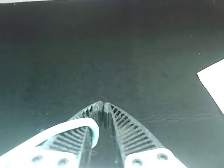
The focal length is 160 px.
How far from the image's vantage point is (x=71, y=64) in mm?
363

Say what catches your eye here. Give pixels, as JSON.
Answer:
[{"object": "white sheet", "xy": [213, 84]}]

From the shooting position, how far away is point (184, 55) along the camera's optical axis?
14.67 inches

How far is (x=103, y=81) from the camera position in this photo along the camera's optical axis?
0.35 m

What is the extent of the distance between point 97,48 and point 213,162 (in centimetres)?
34.4

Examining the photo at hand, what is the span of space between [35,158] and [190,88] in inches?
13.55

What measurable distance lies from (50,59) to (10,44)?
0.11m

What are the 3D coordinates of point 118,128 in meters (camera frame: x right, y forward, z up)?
(0.001, 0.103, -0.029)

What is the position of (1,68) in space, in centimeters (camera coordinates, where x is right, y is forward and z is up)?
(-26.2, 35.8, 3.6)

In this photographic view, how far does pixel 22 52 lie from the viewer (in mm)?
370

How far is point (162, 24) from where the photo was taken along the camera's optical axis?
39.7 cm

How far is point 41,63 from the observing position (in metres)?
0.36

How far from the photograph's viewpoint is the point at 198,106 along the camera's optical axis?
0.34 m

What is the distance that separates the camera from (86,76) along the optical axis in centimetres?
35.3

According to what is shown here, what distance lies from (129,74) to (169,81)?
0.09m
